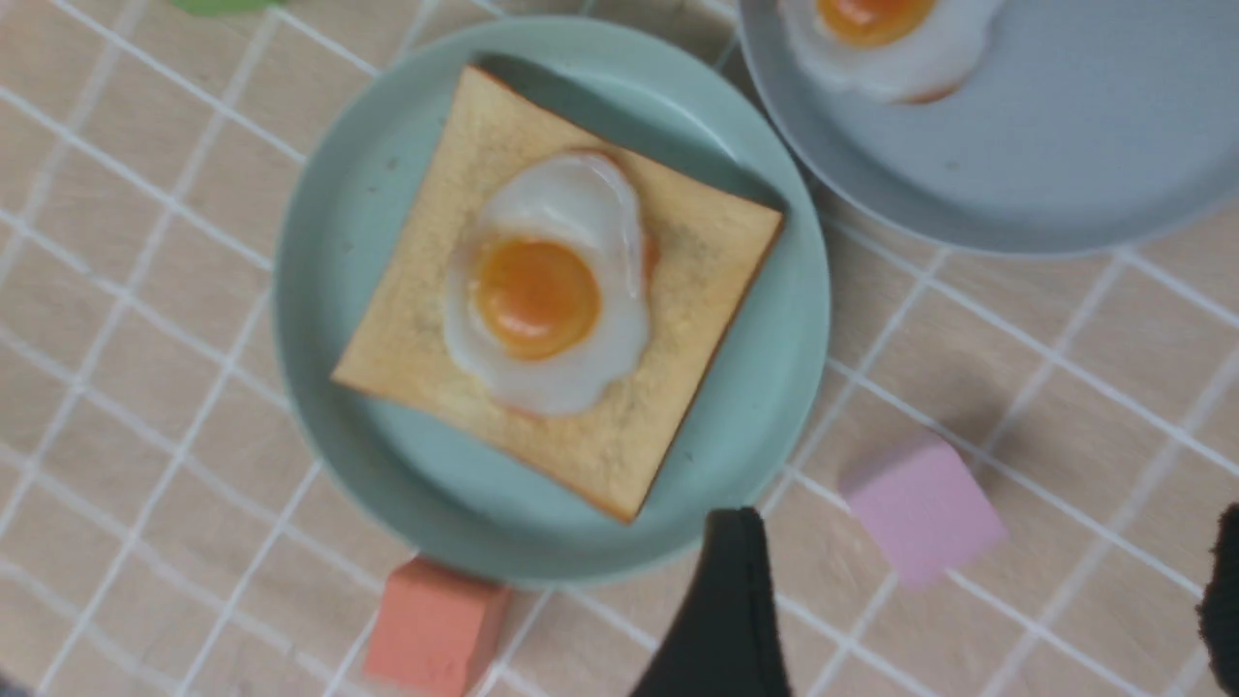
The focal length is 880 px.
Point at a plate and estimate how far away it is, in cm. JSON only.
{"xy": [479, 511], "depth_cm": 31.4}
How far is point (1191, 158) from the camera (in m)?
0.271
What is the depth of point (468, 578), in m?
0.298
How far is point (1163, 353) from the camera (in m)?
0.285
